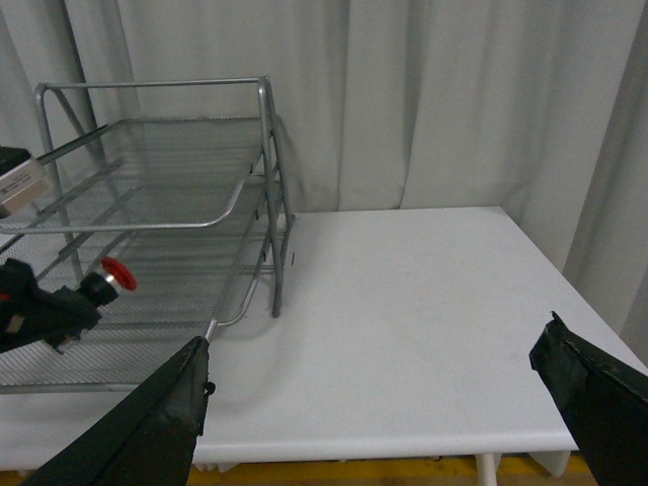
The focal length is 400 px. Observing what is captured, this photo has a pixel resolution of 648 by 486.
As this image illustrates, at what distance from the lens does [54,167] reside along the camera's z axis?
1.613ft

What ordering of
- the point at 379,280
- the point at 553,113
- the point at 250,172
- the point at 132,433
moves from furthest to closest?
the point at 553,113 → the point at 379,280 → the point at 250,172 → the point at 132,433

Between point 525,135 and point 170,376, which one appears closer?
point 170,376

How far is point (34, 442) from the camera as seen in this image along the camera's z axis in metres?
0.376

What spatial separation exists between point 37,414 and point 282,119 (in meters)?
0.502

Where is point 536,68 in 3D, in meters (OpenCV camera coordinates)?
(0.325, -0.276, 0.613)

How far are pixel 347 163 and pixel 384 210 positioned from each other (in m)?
0.125

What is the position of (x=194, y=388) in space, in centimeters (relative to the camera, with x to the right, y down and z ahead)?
(-2.9, 3.1, 9.0)

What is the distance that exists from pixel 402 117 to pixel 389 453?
0.489m

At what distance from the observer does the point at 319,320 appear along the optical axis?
1.658 feet

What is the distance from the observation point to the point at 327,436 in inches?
14.54

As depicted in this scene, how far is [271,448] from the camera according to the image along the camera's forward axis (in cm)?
36.2

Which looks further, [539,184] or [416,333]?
[539,184]

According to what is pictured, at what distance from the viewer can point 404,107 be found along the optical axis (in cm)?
63.7

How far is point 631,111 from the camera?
646mm

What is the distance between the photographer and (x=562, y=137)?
2.190 feet

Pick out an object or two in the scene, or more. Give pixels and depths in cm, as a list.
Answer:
- button (117, 272): 31.8 cm

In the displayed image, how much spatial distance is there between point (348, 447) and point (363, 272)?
273 mm
